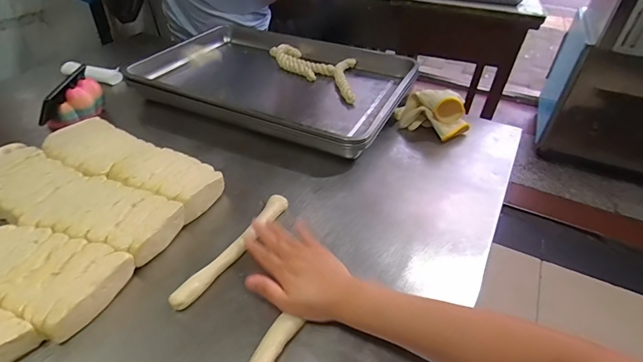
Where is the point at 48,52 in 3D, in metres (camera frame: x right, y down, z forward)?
(-1.096, -0.517, 1.488)

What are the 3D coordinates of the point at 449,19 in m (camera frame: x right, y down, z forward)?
(0.370, -0.468, 1.072)

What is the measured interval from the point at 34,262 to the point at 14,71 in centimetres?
133.4

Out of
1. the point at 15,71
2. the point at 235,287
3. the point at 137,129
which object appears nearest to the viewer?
the point at 235,287

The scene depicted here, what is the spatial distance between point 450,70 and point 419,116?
205.1 centimetres

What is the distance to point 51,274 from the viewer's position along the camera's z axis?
0.436m

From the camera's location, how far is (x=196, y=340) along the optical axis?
1.389 feet

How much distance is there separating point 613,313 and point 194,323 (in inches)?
54.42

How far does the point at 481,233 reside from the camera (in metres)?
0.553

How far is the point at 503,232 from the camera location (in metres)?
1.370

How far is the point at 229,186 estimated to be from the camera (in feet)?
2.034

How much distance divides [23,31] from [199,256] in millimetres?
1469

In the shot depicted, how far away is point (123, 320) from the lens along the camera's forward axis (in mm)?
444

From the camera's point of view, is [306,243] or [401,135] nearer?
[306,243]

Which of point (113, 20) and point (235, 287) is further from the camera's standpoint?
point (113, 20)

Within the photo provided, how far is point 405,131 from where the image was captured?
0.760 metres

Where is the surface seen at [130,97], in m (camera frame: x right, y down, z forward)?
(-0.458, -0.199, 0.887)

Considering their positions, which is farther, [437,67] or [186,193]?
[437,67]

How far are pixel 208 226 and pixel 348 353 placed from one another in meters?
0.276

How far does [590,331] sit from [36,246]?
1.539m

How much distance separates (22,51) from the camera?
1.402 m

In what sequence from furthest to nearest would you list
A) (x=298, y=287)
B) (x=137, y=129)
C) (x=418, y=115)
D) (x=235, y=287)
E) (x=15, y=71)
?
(x=15, y=71)
(x=137, y=129)
(x=418, y=115)
(x=235, y=287)
(x=298, y=287)

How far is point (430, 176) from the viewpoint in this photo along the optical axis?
0.645m
